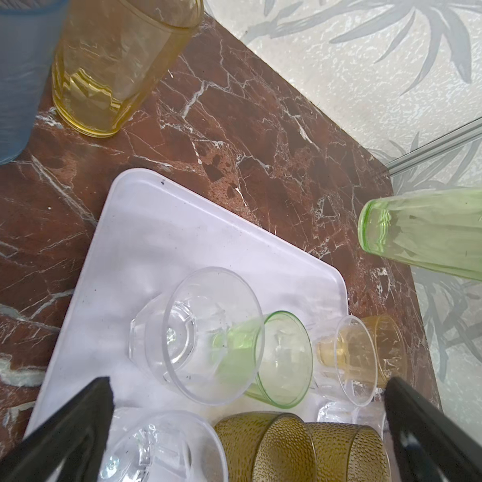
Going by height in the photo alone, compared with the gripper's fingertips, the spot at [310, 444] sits lower.
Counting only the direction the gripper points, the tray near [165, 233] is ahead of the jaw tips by 7.3 inches.
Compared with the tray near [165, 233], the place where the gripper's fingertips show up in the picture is lower.
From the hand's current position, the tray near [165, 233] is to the left.
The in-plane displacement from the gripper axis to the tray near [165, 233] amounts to 3.4 inches to the left and 1.2 inches down.
